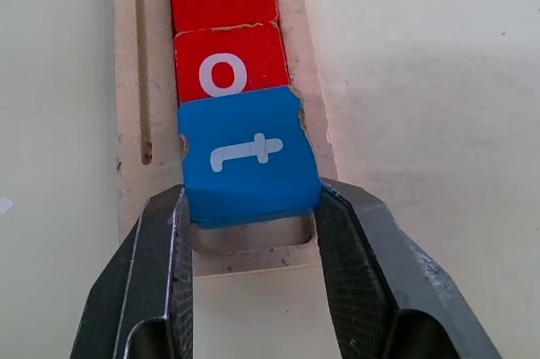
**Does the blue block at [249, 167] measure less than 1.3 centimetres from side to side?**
No

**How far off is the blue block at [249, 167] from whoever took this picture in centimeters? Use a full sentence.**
The blue block at [249, 167] sits 9.7 centimetres from the camera.

